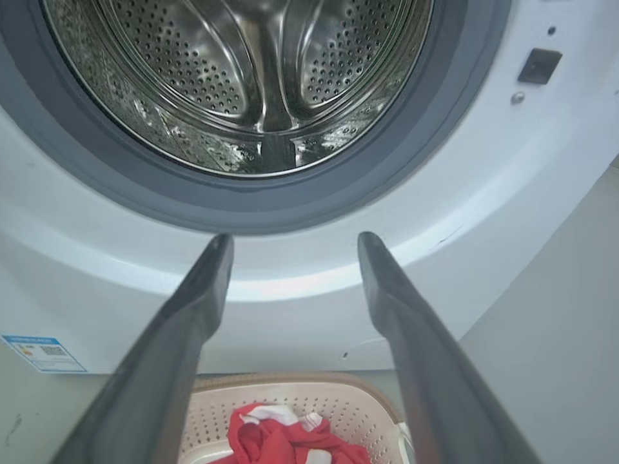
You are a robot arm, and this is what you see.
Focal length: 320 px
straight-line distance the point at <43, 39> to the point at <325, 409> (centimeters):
47.4
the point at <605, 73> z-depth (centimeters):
19.8
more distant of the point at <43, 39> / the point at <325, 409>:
point at <325, 409>
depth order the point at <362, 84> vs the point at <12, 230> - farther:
point at <362, 84>
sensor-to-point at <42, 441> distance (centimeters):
41.4
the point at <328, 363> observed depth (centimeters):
46.3
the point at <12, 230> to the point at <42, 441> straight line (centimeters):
34.7
